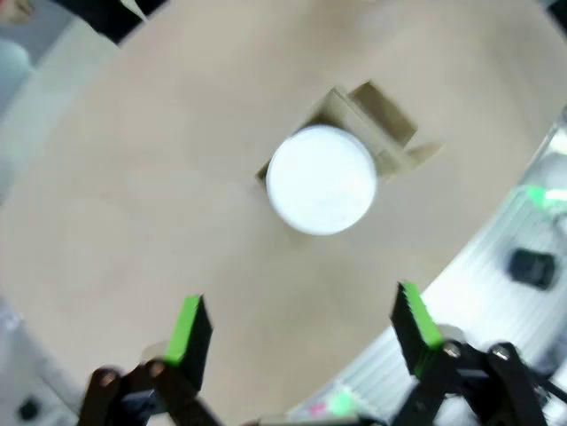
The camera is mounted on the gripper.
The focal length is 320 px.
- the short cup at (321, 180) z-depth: 0.261 m
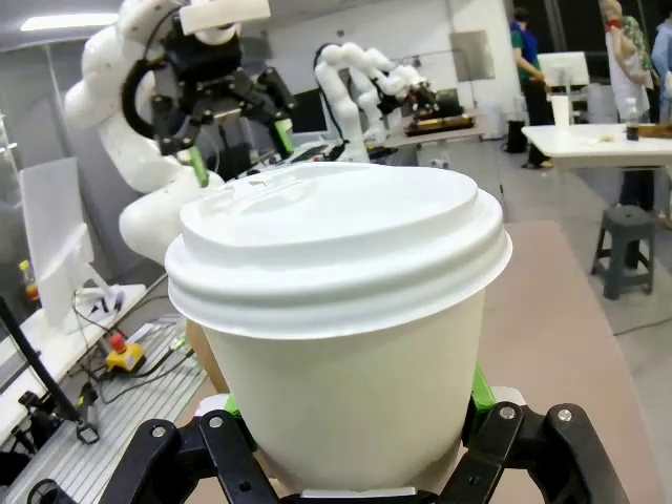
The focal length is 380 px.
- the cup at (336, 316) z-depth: 0.067 m
